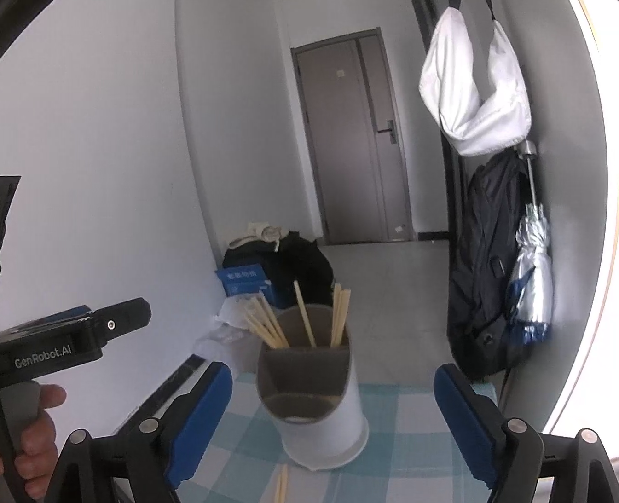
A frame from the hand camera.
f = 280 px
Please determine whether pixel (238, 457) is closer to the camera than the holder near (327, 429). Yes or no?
No.

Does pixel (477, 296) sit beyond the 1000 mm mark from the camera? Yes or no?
No.

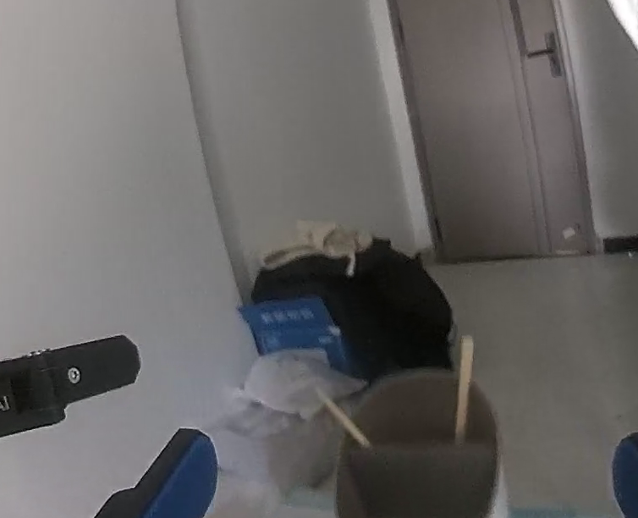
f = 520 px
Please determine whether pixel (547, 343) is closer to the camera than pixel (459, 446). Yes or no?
No.

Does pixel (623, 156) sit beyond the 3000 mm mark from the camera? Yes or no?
No.

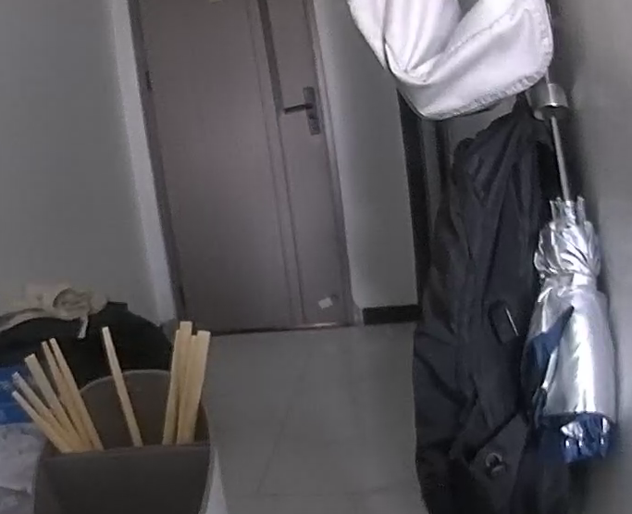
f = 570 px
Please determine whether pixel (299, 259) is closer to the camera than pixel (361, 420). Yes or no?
No.

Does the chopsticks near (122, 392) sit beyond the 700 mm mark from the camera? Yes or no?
No.

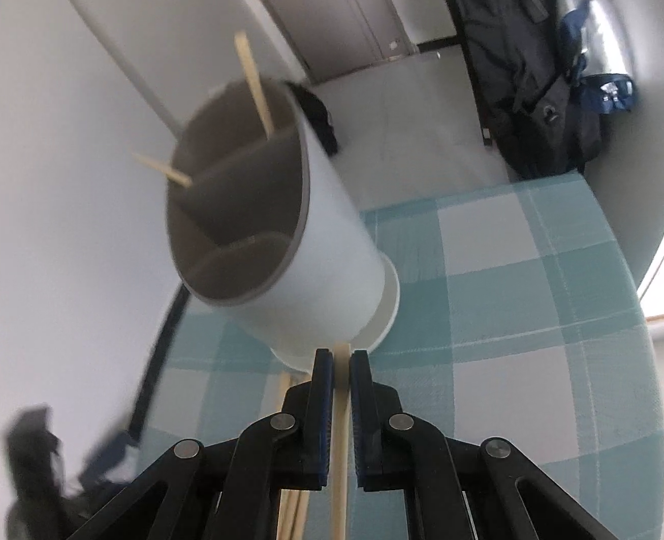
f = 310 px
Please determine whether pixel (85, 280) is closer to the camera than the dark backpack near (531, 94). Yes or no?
No.

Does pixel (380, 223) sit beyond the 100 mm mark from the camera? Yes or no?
Yes.

